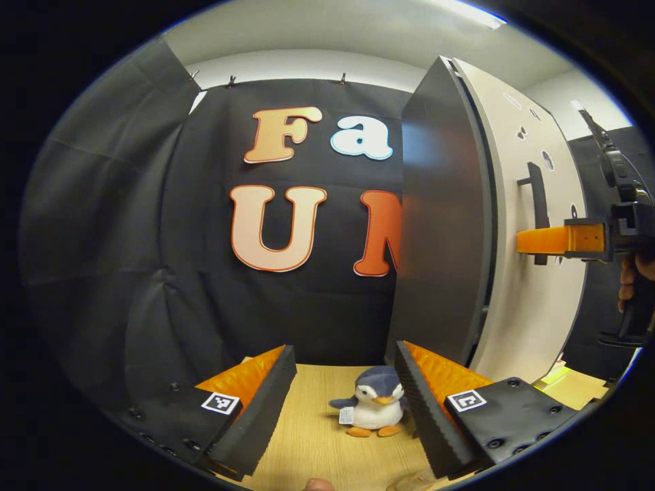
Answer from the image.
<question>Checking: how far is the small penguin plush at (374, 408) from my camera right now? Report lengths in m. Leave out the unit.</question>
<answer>0.297</answer>
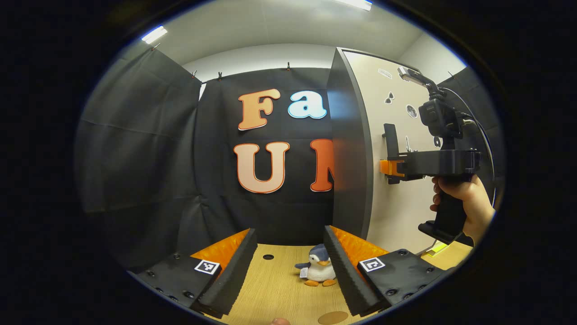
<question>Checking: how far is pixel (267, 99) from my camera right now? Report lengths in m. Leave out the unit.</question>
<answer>0.825</answer>
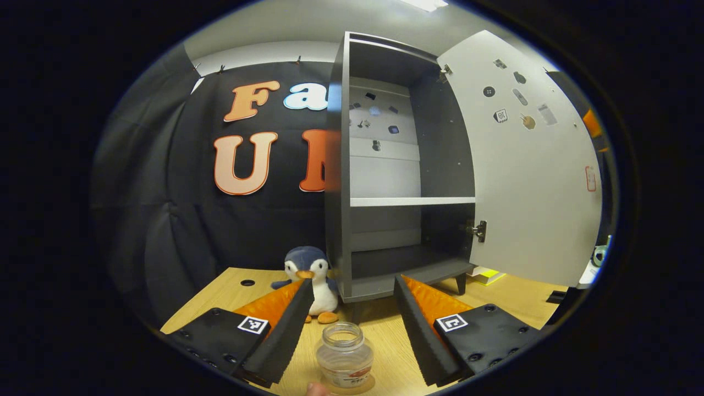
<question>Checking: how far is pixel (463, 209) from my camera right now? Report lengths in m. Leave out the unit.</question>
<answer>0.413</answer>
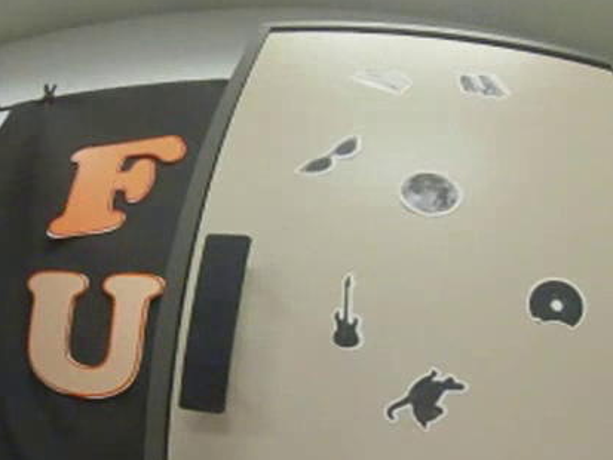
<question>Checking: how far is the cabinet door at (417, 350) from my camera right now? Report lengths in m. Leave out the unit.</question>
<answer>0.303</answer>
